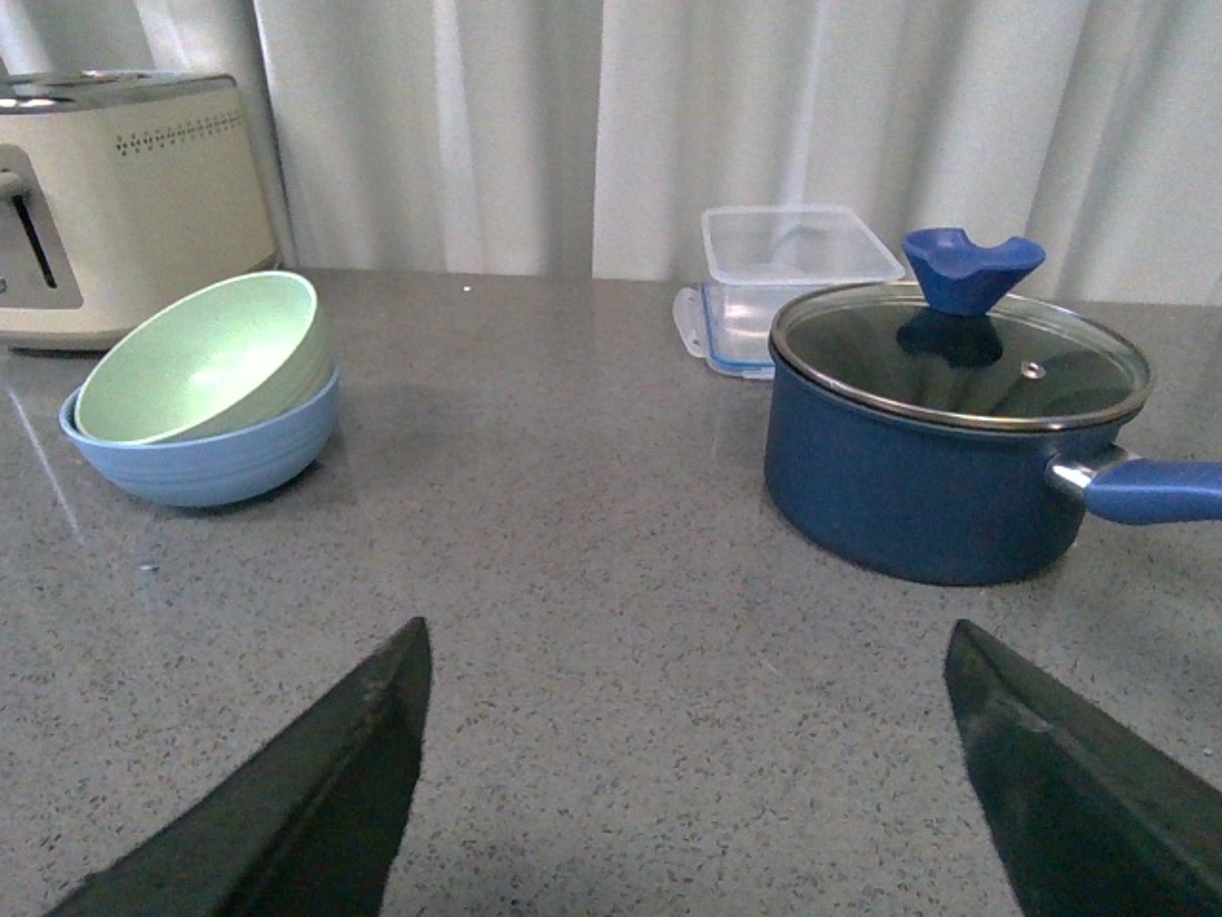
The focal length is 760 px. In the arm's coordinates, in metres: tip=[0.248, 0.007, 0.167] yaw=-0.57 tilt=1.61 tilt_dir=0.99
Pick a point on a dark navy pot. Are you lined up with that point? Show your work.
Dark navy pot: at (946, 446)
Spot straight below the gripper: below the picture
Error right in the picture ≈ 0.124 m
Error up in the picture ≈ 0.194 m
Picture right, in the arm's axes = (cos(yaw), sin(yaw)) = (cos(-0.57), sin(-0.57)) = (0.842, -0.540)
Picture up, in the arm's axes = (-sin(yaw), cos(yaw)) = (0.540, 0.842)
Move = error right × picture right + error up × picture up = 0.124 × (0.842, -0.540) + 0.194 × (0.540, 0.842) = (0.209, 0.096) m
Target = tip + move = (0.248, 0.007) + (0.209, 0.096) = (0.457, 0.103) m
Distance to move = √(0.209² + 0.096²) = 0.230 m
Lined up (within 0.02 m)? 0.230 ≥ 0.02, so no
